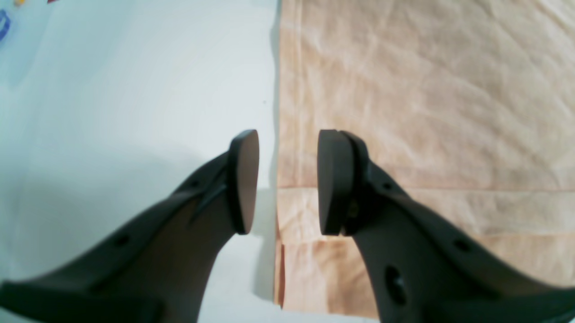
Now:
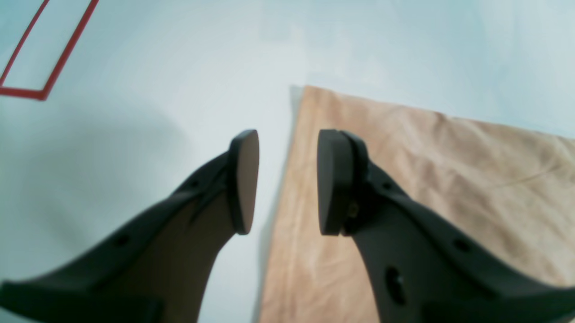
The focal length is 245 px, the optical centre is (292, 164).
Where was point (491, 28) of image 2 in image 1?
out of view
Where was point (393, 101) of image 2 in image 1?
out of view
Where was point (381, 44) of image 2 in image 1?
out of view
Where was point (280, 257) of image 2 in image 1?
[289, 44]
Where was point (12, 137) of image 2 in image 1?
[75, 21]
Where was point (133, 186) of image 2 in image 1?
[168, 26]
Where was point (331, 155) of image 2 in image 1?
on the gripper
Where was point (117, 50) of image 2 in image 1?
out of view
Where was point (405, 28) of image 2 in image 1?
out of view
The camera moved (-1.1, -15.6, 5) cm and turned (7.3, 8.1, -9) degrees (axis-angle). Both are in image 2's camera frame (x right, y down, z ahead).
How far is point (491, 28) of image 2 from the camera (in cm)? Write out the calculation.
Same point in image 1: out of view, so can't triangulate
Estimated depth ≈ 26.2 cm
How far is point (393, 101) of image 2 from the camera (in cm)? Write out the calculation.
Same point in image 1: out of view, so can't triangulate
Estimated depth ≈ 23.4 cm
